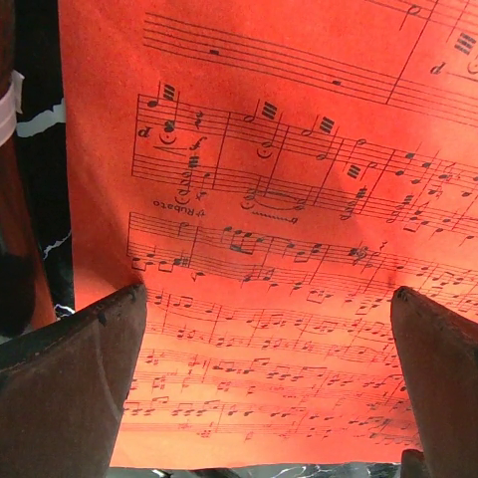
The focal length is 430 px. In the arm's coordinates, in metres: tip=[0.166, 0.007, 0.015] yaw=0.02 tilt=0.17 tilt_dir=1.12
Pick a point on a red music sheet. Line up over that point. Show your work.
Red music sheet: at (376, 149)
Where the gripper would land: (266, 294)
Error right in the image ≈ 0.029 m
Error up in the image ≈ 0.055 m
Image right, in the arm's axes = (cos(yaw), sin(yaw)) = (cos(0.02), sin(0.02)) = (1.000, 0.020)
Image up, in the arm's axes = (-sin(yaw), cos(yaw)) = (-0.020, 1.000)
Move = error right * image right + error up * image up = 0.029 * (1.000, 0.020) + 0.055 * (-0.020, 1.000) = (0.028, 0.056) m
New position = tip + move = (0.166, 0.007) + (0.028, 0.056) = (0.194, 0.063) m
Length of the move = sqrt(0.028^2 + 0.056^2) = 0.063 m
Lined up already (within 0.02 m)? 0.063 >= 0.02, so no
